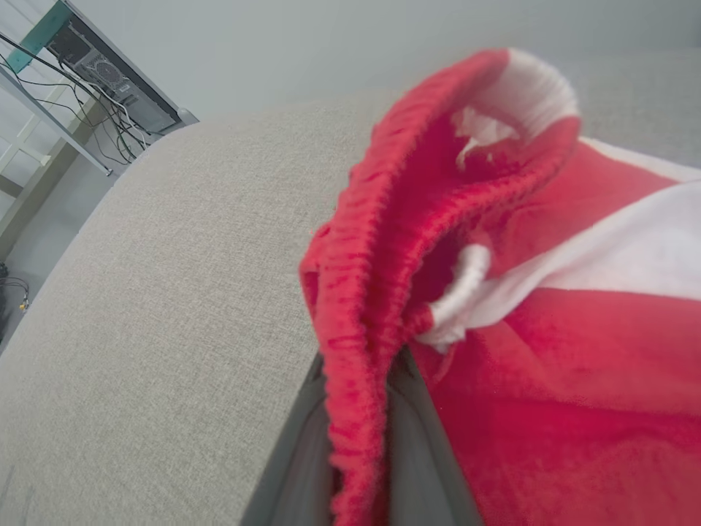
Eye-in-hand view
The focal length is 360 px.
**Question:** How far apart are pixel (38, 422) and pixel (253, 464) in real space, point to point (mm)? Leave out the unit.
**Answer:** 246

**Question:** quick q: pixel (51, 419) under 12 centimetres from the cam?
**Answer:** No

